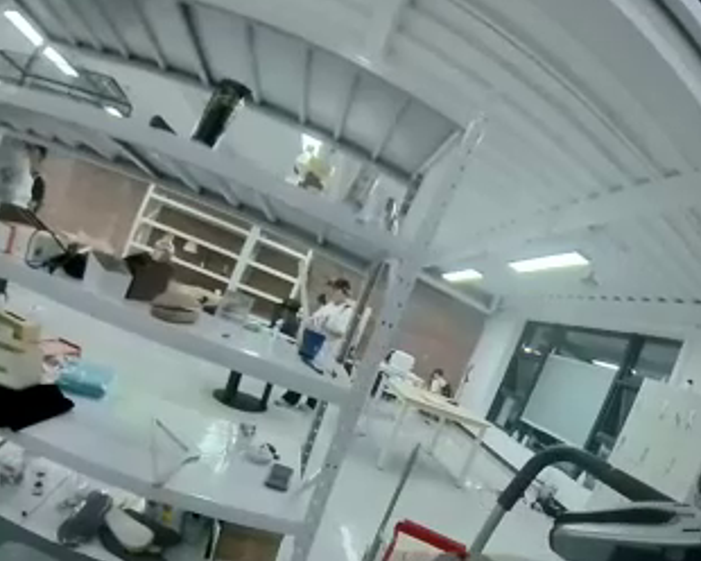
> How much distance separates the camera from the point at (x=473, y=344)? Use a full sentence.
From where the picture was taken, the point at (x=473, y=344) is about 5.14 m away.
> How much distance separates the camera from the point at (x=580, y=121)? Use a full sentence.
From where the picture was taken, the point at (x=580, y=121) is about 1.85 m away.
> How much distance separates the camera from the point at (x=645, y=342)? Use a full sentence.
From where the picture was taken, the point at (x=645, y=342) is about 3.21 m away.
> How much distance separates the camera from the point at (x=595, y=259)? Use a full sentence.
From where the picture was taken, the point at (x=595, y=259) is about 3.11 m away.
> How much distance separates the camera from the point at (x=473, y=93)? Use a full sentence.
From where the picture was taken, the point at (x=473, y=93) is about 2.21 m away.
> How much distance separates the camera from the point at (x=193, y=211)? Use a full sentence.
From where the picture was taken, the point at (x=193, y=211) is about 5.76 m away.
